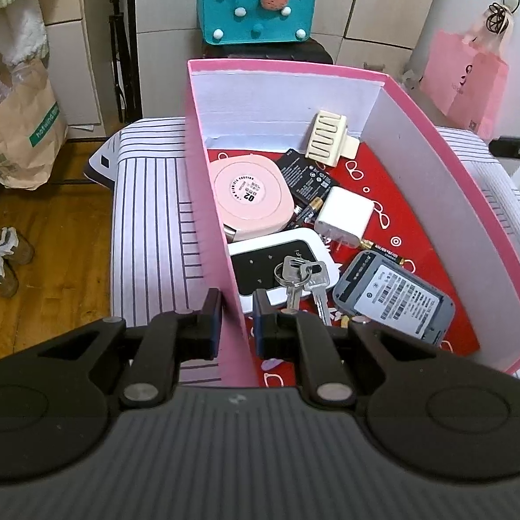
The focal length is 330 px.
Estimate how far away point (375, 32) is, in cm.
98.5
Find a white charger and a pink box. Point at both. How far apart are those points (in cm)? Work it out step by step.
White charger: pixel (345, 215), depth ≈ 27.4 cm
Pink box: pixel (242, 103), depth ≈ 29.8 cm
Difference across the image ≈ 13.8 cm
Depth difference = 29.8 − 27.4 = 2.4 cm
Straight-line distance = √(difference across the image² + depth difference²) = √(13.8² + 2.4²) = 14.0 cm
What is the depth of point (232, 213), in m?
0.26
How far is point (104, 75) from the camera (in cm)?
111.3
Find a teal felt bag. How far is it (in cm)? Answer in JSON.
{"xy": [264, 1], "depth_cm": 67.2}
